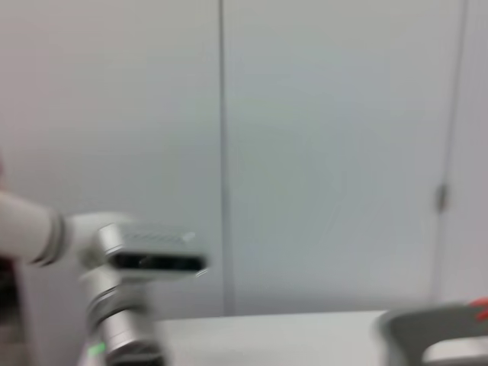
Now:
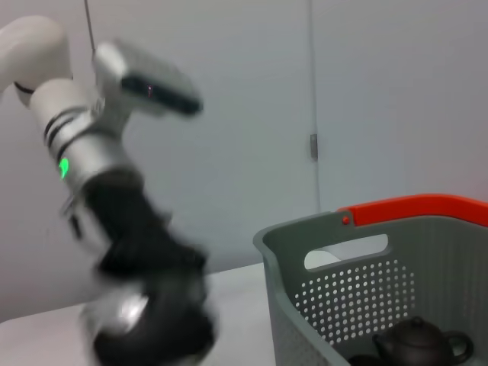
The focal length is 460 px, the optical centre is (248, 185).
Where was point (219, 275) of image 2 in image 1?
[319, 319]
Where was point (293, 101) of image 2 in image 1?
[426, 143]
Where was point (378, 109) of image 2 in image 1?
out of view
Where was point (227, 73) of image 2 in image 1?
[357, 108]
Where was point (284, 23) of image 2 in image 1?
[430, 58]
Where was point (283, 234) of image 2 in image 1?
[409, 321]
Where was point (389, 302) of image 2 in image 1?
out of view
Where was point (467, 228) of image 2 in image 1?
out of view
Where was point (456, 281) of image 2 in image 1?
out of view
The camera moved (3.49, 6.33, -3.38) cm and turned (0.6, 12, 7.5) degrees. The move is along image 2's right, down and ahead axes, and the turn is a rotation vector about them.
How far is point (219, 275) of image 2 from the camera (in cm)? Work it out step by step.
Match in image 1: (319, 319)
Lens distortion: small
With the camera's turn undone = (319, 319) rotated by (-0.6, -12, -7.5) degrees = (239, 318)
Disparity in y = 318 - 275 = 43 px
Pixels from centre = 318 - 185 = 133 px
Depth = (focal length * move down - pixels from centre * move ahead) / disparity = (460 * 6.33 - 133 * (-3.38)) / 43 = (2911.8 - (-449.54)) / 43 = 3361.34 / 43 = 78.2 cm
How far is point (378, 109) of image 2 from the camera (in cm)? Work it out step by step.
Match in image 1: out of view, so can't triangulate
Estimated depth ≈ 78.9 cm
